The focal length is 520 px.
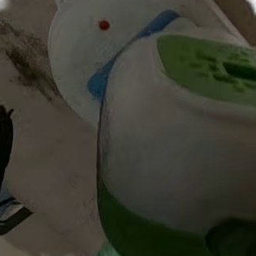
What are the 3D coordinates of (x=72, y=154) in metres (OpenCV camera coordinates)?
(-0.022, 0.010, 0.204)

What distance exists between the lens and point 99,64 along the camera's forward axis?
153mm

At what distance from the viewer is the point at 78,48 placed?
0.15 m

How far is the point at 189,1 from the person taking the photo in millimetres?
147

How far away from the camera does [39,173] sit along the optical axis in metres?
0.21

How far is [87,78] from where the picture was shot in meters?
0.15

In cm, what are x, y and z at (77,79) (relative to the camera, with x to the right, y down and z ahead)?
(-1.5, -1.4, 15.6)

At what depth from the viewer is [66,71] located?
0.15m

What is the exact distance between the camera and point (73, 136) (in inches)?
7.85

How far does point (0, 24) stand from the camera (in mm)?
179

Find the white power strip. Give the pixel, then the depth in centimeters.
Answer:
(94,16), 14.9 centimeters
